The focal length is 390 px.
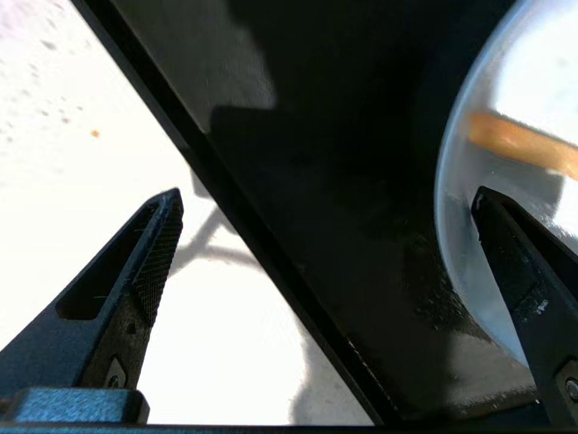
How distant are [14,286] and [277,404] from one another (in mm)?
153

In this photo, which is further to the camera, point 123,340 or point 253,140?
point 253,140

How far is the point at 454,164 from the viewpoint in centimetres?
11.6

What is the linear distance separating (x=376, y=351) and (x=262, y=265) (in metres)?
0.06

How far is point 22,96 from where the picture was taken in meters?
0.16

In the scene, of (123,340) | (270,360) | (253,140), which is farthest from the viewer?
(270,360)

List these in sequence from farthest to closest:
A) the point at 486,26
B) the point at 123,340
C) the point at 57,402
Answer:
1. the point at 486,26
2. the point at 123,340
3. the point at 57,402

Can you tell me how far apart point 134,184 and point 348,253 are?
0.09 m

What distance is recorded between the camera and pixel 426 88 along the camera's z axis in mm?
126

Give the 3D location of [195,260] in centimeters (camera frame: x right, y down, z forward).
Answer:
(-3.9, 1.8, 16.5)

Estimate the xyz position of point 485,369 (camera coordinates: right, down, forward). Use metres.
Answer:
(0.080, 0.062, 0.158)

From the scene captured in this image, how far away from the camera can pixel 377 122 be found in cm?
13.3

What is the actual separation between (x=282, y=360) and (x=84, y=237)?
0.356 ft

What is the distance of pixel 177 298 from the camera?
175 mm

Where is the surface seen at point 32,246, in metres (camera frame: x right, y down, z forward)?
(-0.128, 0.015, 0.196)

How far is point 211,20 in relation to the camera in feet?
0.43

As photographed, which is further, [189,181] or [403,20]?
[189,181]

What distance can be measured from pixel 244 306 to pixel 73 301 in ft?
0.29

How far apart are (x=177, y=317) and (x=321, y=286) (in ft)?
0.23

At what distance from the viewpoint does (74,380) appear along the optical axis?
68 millimetres

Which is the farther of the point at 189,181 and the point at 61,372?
the point at 189,181

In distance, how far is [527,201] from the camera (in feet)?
0.41

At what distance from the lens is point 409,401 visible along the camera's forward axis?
172mm
